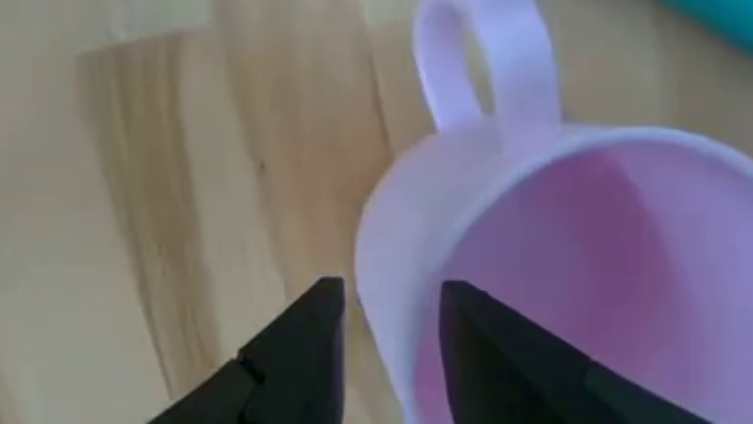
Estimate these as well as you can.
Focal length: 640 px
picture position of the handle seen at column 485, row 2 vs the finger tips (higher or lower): Higher
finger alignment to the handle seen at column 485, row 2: Right 0.8 inches, up 1.9 inches
